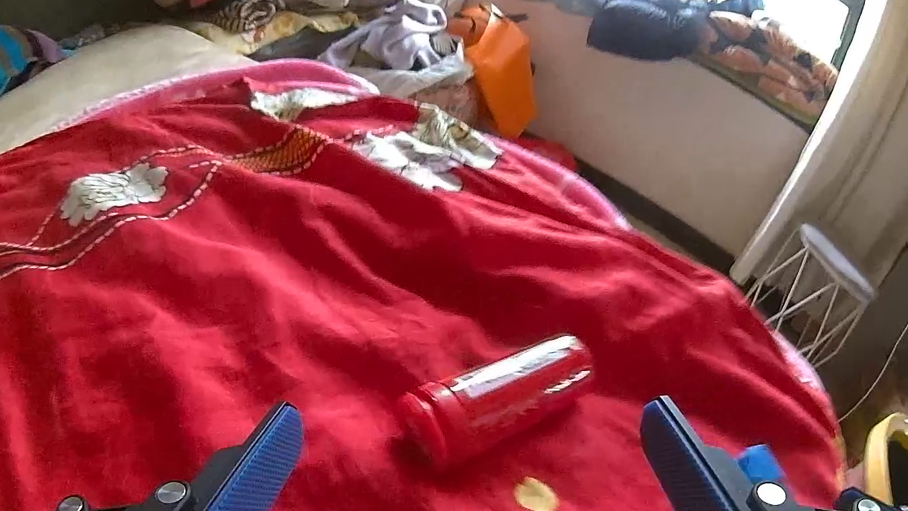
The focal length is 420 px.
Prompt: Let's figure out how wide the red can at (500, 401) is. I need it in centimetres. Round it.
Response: Approximately 3 centimetres

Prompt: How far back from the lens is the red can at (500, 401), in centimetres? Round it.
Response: Approximately 16 centimetres

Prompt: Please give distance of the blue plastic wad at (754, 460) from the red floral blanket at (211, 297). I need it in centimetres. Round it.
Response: Approximately 30 centimetres

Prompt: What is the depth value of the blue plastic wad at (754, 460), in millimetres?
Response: Approximately 172 millimetres

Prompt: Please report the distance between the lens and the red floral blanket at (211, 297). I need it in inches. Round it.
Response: Approximately 7 inches

